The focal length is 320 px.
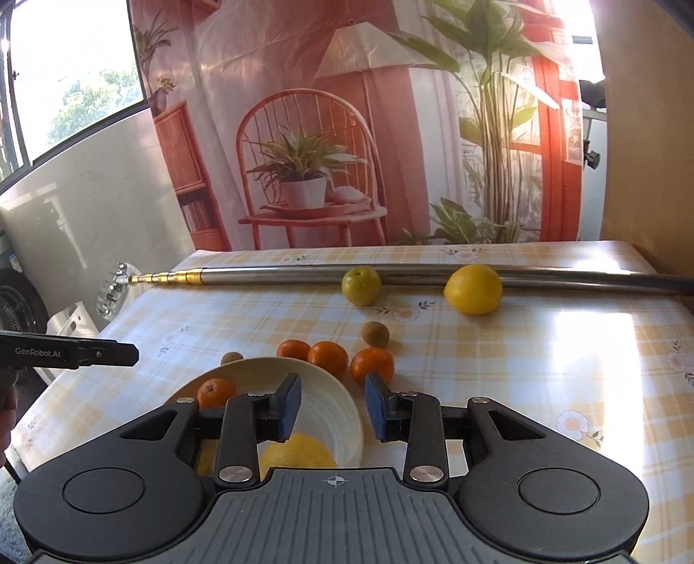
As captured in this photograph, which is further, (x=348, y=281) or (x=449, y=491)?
(x=348, y=281)

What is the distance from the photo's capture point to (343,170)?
773mm

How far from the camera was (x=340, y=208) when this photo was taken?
2.751ft

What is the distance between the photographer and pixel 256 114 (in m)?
0.75

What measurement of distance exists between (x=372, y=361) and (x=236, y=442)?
0.693 ft

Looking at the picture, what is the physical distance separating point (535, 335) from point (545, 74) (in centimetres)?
58.9

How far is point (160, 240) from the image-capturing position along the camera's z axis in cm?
127.0

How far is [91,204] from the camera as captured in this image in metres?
1.06

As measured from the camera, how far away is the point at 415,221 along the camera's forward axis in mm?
790

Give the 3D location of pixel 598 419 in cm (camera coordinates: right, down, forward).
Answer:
(21.7, 9.5, 18.4)

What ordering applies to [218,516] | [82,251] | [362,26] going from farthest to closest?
[82,251] → [362,26] → [218,516]

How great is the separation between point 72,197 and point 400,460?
1.52 metres

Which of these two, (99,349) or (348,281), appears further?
(348,281)

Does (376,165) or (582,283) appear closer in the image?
(582,283)

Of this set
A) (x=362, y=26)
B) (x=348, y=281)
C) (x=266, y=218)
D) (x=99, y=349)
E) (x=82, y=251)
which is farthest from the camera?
(x=82, y=251)

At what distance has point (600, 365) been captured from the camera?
22.5cm

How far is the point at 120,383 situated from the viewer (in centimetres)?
35.3

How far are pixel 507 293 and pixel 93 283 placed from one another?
1.55 m

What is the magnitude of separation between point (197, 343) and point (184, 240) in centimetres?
108.5

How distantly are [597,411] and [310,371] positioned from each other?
0.26 m

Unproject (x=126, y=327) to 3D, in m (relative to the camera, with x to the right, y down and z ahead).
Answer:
(-0.353, 0.042, 0.476)

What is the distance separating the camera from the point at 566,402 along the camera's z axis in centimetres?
21.0

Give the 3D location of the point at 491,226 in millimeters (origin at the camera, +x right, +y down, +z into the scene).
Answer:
(382, -184, 699)
